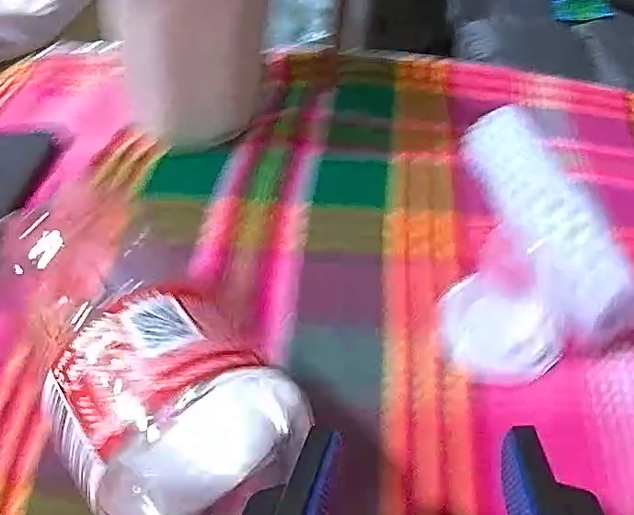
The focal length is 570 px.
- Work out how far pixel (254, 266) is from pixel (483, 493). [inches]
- 4.5 in
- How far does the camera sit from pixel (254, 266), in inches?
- 8.4 in
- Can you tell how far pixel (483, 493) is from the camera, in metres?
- 0.150 m
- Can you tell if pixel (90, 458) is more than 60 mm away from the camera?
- yes
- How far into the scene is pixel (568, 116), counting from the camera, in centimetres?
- 29.4 cm
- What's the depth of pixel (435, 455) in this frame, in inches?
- 6.2 in
